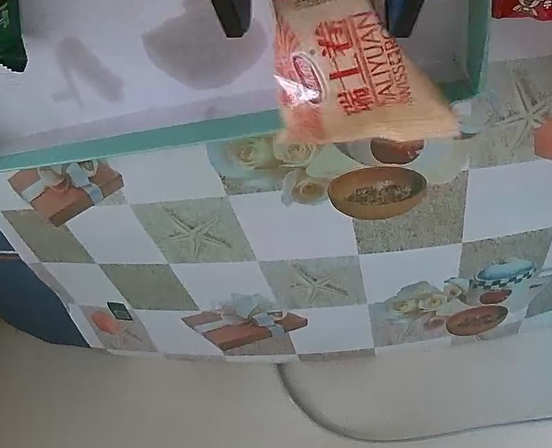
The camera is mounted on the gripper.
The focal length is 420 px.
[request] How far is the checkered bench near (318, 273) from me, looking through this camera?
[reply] Approximately 28.6 cm.
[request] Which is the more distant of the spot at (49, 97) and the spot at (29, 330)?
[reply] The spot at (29, 330).
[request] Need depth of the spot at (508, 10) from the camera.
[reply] Approximately 13.6 cm.
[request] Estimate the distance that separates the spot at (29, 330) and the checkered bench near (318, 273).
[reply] Approximately 41.4 cm.
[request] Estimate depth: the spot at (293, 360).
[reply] Approximately 37.9 cm.
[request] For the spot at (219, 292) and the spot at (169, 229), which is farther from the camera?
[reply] The spot at (219, 292).
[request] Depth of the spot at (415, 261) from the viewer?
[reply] Approximately 26.8 cm.
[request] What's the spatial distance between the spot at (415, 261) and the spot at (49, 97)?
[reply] Approximately 24.6 cm.
